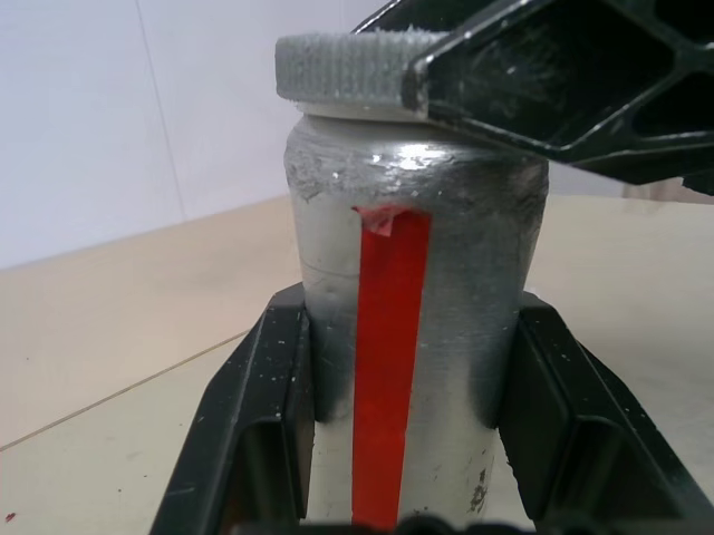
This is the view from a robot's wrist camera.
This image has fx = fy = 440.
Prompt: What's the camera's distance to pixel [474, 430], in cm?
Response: The depth is 7.9 cm.

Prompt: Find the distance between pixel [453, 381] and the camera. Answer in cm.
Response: It's roughly 7.0 cm from the lens.

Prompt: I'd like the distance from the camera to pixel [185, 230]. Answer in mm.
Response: Around 618 mm.

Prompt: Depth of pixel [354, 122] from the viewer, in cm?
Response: The depth is 6.1 cm.

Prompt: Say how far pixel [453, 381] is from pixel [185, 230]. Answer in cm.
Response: Roughly 60.9 cm in a straight line.

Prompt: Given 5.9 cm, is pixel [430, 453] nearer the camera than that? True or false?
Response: False

